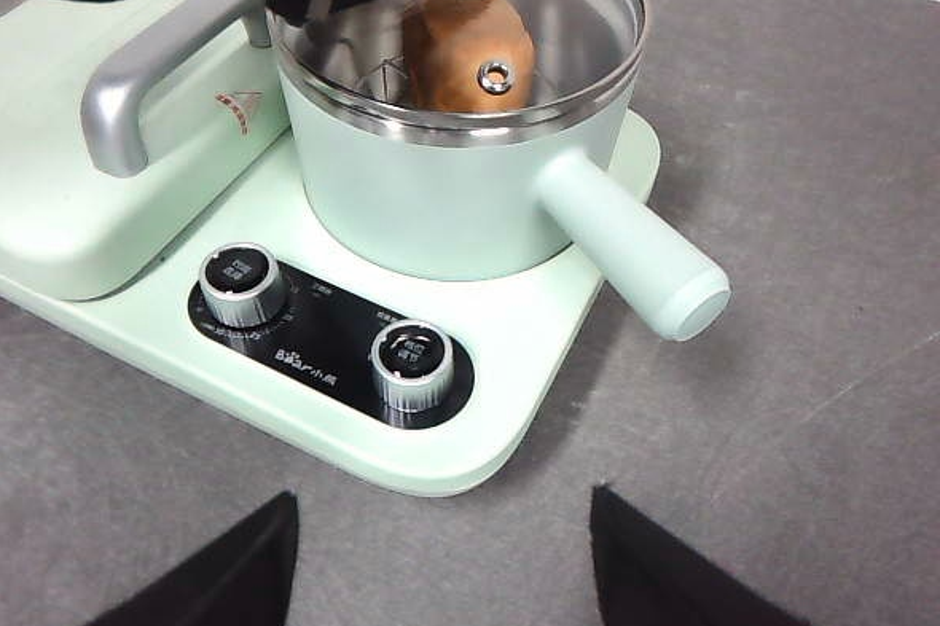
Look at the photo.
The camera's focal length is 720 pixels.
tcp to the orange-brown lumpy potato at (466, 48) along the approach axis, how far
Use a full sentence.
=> The gripper's remaining advance to be level with the orange-brown lumpy potato at (466, 48) is 21.6 centimetres.
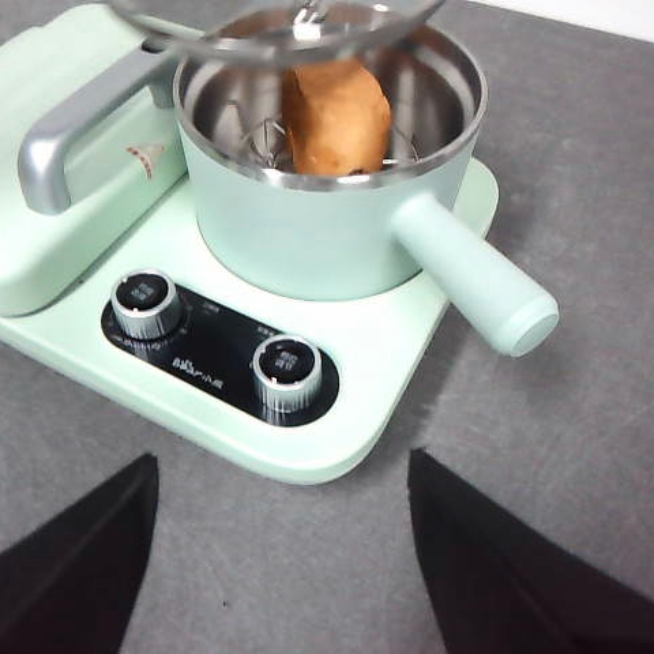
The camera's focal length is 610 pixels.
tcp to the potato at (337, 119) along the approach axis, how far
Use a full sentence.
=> The gripper's remaining advance to be level with the potato at (337, 119) is 21.5 centimetres.
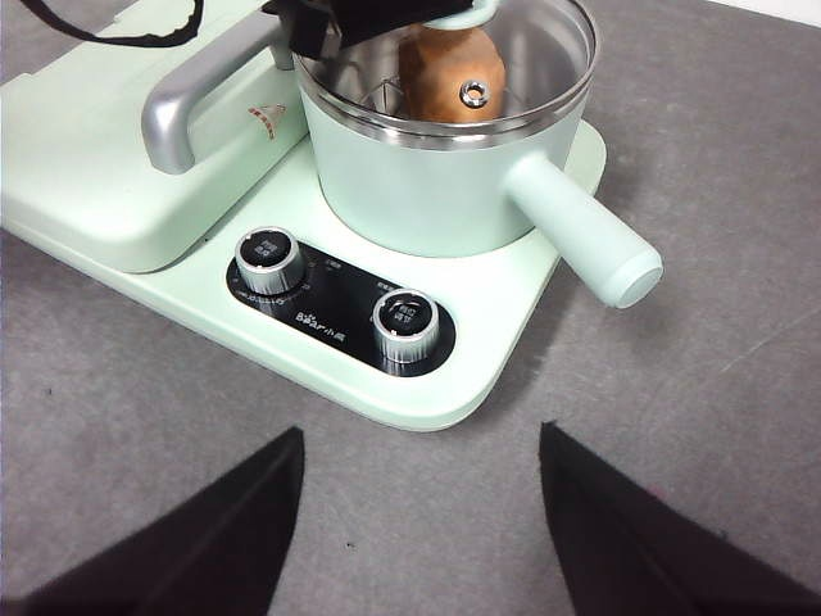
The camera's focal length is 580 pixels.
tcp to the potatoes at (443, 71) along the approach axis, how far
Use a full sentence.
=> The gripper's remaining advance to be level with the potatoes at (443, 71) is 21.8 centimetres.
